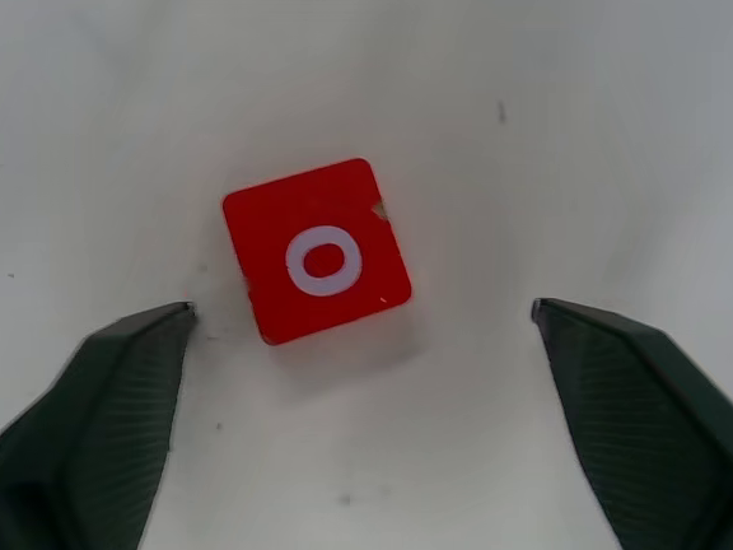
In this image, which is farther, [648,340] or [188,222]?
[188,222]

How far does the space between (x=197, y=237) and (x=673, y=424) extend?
9.8 centimetres

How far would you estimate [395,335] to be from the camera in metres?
0.117

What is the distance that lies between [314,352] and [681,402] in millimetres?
72

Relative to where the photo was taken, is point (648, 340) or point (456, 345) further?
point (456, 345)

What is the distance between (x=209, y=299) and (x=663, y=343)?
89 mm

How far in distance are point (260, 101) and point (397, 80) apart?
0.118 ft

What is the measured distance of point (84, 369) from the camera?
0.067 m

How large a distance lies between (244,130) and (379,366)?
66mm

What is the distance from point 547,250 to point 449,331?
0.033 meters

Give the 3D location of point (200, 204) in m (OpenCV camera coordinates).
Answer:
(-0.040, -0.017, 0.118)

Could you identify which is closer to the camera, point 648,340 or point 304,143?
point 648,340

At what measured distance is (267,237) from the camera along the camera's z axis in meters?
0.105

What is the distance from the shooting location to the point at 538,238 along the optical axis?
0.126 meters

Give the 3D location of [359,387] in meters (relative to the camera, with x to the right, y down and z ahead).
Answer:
(-0.002, 0.025, 0.114)

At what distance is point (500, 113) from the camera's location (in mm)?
133

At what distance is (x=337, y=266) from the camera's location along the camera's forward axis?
0.106 m

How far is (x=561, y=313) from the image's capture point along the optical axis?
3.72 inches

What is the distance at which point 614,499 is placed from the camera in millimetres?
76

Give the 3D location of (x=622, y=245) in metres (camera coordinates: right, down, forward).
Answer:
(0.065, -0.008, 0.130)

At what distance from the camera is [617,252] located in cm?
12.9
